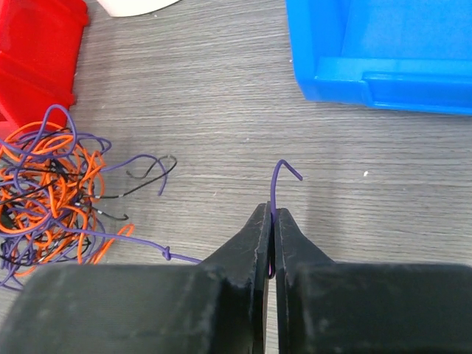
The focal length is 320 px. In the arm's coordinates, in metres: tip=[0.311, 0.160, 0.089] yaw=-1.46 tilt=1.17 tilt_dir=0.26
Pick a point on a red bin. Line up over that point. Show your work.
Red bin: pixel (23, 33)
Where the gripper would land: (309, 229)
Error right in the image ~ -0.229 m
Error up in the image ~ 0.163 m
Image right, in the arm's axes = (cos(yaw), sin(yaw)) = (cos(-1.46), sin(-1.46)) = (0.111, -0.994)
Image up, in the arm's axes = (-sin(yaw), cos(yaw)) = (0.994, 0.111)
Move = error right * image right + error up * image up = -0.229 * (0.111, -0.994) + 0.163 * (0.994, 0.111) = (0.137, 0.246) m
Target = tip + move = (0.311, 0.160) + (0.137, 0.246) = (0.448, 0.406) m
Distance to move = sqrt(0.137**2 + 0.246**2) = 0.282 m
Lined up already (within 0.02 m)? 0.282 >= 0.02, so no
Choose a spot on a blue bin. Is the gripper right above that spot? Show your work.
Blue bin: pixel (466, 44)
Where the gripper would land: (309, 229)
Error right in the image ~ 0.111 m
Error up in the image ~ 0.118 m
Image right, in the arm's axes = (cos(yaw), sin(yaw)) = (cos(-1.46), sin(-1.46)) = (0.111, -0.994)
Image up, in the arm's axes = (-sin(yaw), cos(yaw)) = (0.994, 0.111)
Move = error right * image right + error up * image up = 0.111 * (0.111, -0.994) + 0.118 * (0.994, 0.111) = (0.130, -0.097) m
Target = tip + move = (0.311, 0.160) + (0.130, -0.097) = (0.441, 0.063) m
Distance to move = sqrt(0.130**2 + (-0.097)**2) = 0.162 m
Lined up (within 0.02 m)? 0.162 >= 0.02, so no
